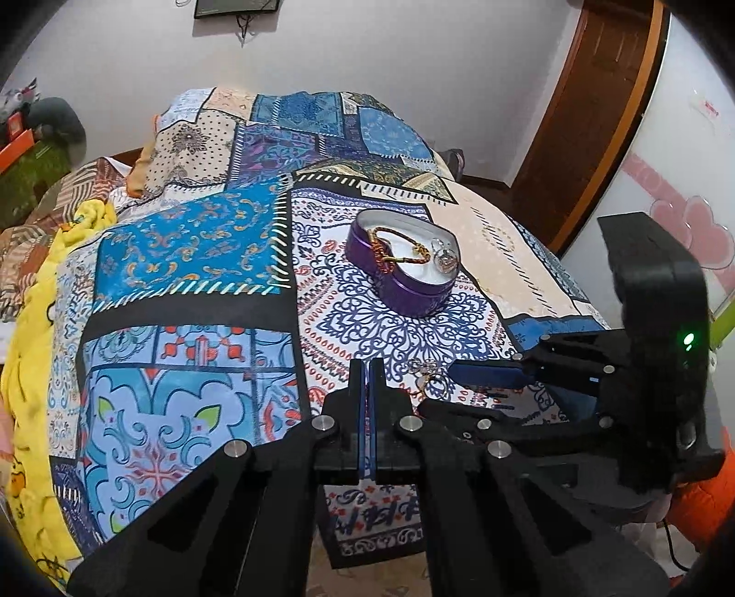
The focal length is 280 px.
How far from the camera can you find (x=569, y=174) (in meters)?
1.42

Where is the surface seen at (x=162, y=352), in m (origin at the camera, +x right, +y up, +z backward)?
(-0.128, -0.035, -0.139)

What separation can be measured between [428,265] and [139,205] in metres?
0.55

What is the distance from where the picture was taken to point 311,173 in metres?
0.31

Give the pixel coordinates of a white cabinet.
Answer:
(680,152)

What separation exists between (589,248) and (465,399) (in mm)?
1234

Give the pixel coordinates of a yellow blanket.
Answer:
[32,349]

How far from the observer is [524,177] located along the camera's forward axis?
182.0 cm

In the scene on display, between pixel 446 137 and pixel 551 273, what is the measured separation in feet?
5.47

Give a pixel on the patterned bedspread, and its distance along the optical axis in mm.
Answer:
[193, 257], 207 mm

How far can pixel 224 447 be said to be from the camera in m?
0.06

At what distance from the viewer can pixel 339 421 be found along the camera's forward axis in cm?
8.1

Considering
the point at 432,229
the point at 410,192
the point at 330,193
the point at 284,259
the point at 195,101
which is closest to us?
the point at 284,259

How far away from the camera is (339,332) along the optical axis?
0.20 meters

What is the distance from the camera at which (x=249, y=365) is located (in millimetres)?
159

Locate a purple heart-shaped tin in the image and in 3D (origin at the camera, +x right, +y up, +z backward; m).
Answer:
(404, 264), at (0.028, 0.023, -0.211)

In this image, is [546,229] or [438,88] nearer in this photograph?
[438,88]

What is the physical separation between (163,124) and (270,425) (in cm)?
70.3

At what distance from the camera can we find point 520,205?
1905 mm

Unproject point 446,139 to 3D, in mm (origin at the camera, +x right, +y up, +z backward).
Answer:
(524, 1050, -1638)

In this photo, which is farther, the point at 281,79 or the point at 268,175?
the point at 281,79
